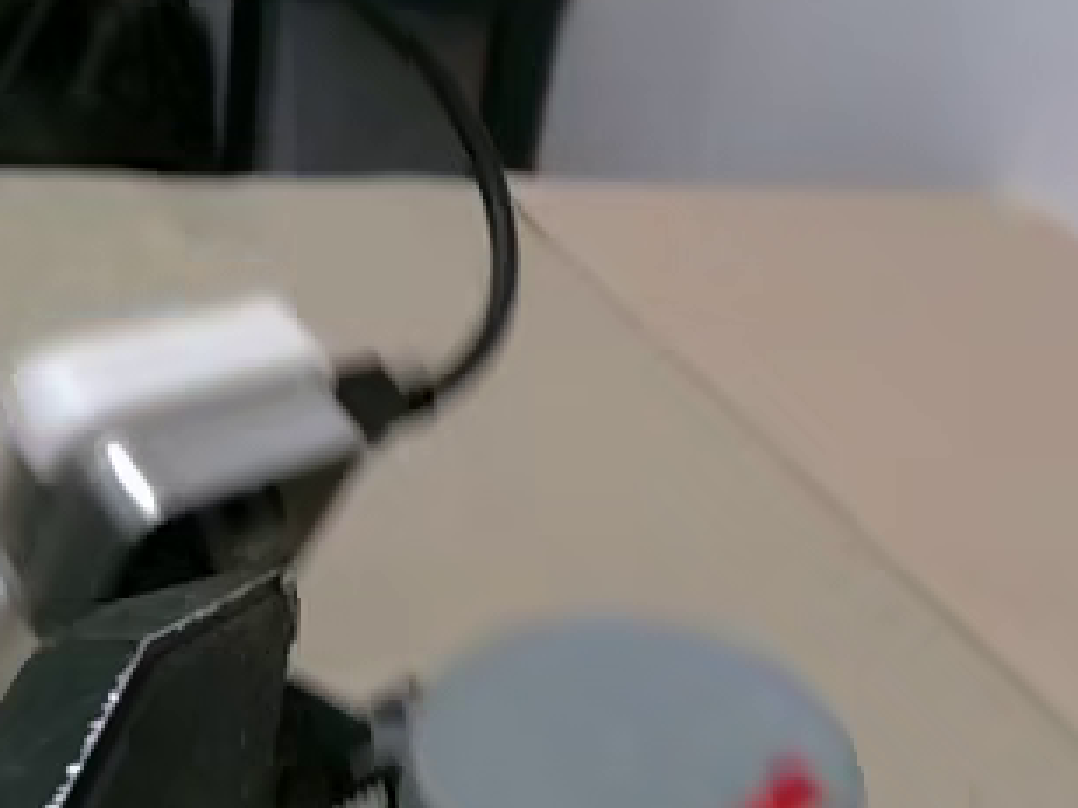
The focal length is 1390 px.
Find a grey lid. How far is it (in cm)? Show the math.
Pixel: (628, 774)
Edges: (411, 774), (859, 774)
Span in pixels = 859 − 411 = 448 px
True span ≈ 5.1 cm
Distance from the camera = focal length × true span / span in pixels = 1390 × 5.1 / 448 = 15.8 cm
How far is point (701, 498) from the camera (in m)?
0.51
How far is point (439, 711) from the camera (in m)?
0.15
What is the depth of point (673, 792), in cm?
15.1
